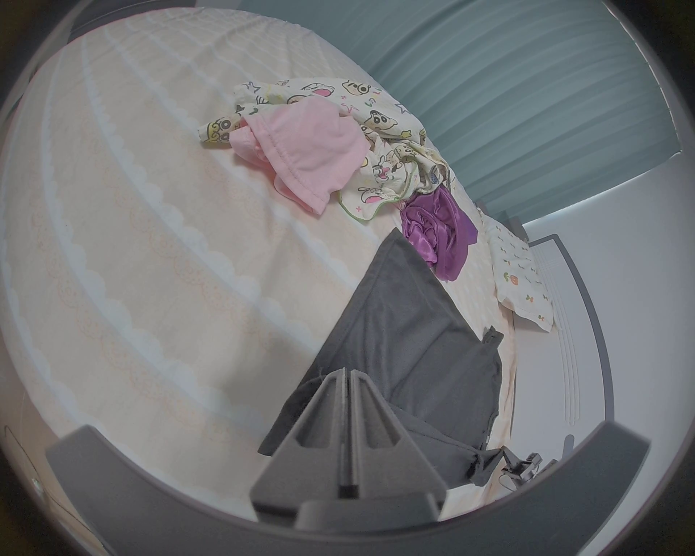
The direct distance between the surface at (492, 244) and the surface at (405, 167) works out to 84 centimetres.
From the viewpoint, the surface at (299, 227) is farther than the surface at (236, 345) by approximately 6 centimetres.
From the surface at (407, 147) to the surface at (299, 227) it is 21 centimetres.
